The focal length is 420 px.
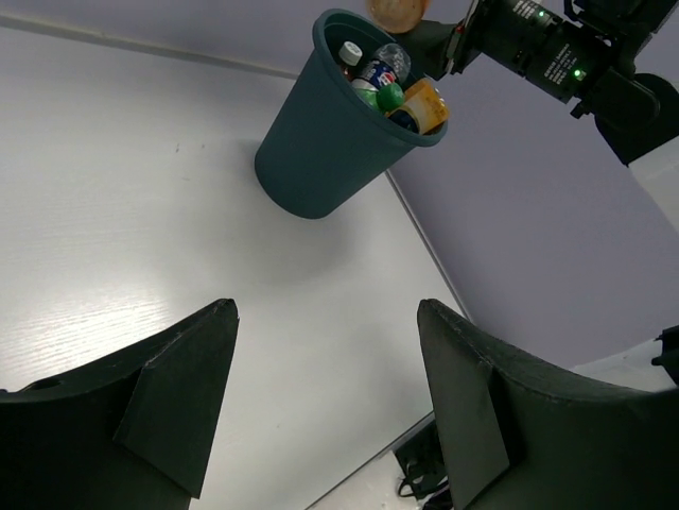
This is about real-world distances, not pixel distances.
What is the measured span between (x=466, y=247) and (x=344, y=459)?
51.3 cm

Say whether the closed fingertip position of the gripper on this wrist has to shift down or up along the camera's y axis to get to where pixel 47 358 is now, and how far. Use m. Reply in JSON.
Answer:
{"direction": "down", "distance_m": 0.077}

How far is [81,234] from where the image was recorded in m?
0.47

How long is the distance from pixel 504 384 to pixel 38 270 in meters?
0.49

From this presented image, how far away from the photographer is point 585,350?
742 mm

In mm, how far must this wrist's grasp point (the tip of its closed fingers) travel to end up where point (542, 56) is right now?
352

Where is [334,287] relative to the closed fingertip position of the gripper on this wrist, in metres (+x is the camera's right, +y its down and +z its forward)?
(-0.006, 0.025, 0.509)

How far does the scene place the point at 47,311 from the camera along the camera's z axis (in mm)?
412

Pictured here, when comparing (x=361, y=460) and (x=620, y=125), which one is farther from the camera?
(x=361, y=460)

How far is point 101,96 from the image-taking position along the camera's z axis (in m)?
0.57

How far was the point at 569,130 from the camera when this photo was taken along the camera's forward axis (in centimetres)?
70.4

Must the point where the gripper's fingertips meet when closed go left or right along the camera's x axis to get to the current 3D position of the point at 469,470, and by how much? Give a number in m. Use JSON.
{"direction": "right", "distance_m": 0.034}

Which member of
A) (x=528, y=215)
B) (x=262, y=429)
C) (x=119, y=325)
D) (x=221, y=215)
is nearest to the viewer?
(x=119, y=325)

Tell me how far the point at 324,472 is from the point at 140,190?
425 millimetres

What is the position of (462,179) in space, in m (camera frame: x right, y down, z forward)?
(0.247, -0.169, 0.855)

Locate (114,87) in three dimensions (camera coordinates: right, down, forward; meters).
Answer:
(-0.327, -0.247, 0.587)

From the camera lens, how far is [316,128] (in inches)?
21.49

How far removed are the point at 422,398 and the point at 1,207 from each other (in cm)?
60.3

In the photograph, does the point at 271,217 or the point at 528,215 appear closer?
the point at 271,217

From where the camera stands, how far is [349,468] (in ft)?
1.73

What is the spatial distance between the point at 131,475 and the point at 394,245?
0.74 metres

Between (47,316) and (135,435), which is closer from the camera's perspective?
(135,435)

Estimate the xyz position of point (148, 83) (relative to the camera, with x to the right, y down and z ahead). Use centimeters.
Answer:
(-29.7, -27.1, 62.8)

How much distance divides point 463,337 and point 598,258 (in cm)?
72.8

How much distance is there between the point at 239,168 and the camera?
65.6cm

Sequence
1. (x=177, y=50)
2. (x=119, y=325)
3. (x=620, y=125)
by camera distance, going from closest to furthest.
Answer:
1. (x=620, y=125)
2. (x=119, y=325)
3. (x=177, y=50)

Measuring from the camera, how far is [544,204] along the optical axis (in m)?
0.75
